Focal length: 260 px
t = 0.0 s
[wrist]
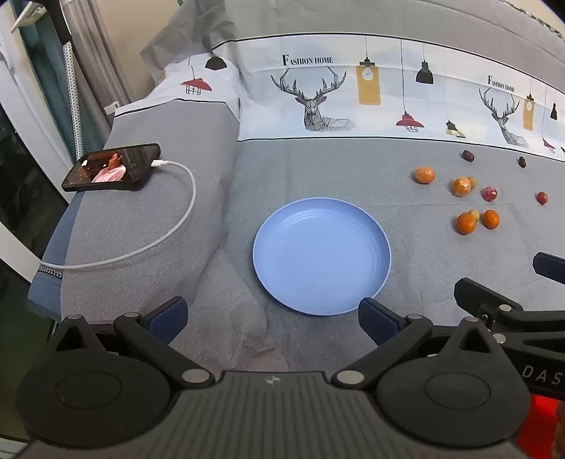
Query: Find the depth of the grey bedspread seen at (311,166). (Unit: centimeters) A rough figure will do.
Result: 51 cm
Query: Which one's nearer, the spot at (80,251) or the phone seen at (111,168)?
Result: the spot at (80,251)
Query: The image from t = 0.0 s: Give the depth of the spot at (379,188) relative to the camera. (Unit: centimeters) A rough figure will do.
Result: 46 cm
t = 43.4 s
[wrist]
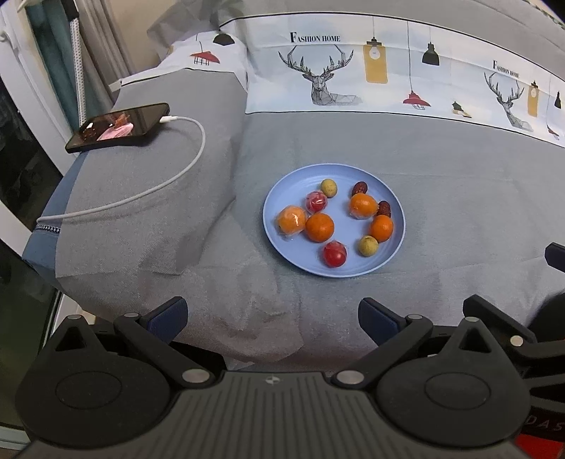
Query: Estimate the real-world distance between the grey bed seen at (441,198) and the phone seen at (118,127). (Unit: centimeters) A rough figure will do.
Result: 50 cm
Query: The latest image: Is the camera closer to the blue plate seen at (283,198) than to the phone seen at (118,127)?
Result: no
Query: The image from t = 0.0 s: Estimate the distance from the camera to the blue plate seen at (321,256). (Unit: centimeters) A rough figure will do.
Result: 38 cm
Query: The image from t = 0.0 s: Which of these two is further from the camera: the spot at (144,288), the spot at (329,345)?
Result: the spot at (329,345)
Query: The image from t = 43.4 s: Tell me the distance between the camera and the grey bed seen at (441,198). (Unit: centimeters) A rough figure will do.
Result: 38 cm
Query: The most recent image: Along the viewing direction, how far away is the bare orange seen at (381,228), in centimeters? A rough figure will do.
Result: 32 cm
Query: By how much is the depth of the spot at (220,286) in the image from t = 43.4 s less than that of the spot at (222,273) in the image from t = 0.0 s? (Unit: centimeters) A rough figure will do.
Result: 9 cm
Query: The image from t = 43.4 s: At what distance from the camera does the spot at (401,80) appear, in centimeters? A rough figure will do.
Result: 55 cm
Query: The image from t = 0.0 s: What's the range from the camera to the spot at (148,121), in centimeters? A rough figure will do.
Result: 38 cm
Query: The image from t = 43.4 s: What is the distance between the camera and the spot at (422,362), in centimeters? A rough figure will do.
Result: 6 cm
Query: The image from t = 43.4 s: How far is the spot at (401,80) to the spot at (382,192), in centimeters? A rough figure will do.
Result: 42 cm
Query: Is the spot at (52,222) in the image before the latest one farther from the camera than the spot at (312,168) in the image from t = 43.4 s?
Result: yes
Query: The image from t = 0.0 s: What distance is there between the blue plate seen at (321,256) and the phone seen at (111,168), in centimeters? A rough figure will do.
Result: 33 cm
